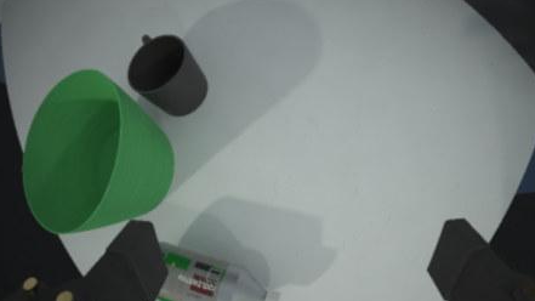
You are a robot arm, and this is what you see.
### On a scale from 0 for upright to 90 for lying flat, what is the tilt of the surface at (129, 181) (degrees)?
5

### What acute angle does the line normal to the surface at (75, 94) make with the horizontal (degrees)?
5

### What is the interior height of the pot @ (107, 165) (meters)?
0.121

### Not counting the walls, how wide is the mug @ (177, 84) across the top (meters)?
0.069

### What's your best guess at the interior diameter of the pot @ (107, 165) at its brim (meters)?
0.152

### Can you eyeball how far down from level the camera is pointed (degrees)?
76

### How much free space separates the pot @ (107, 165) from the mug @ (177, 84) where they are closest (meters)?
0.008

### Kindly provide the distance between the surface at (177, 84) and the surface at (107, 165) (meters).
0.165

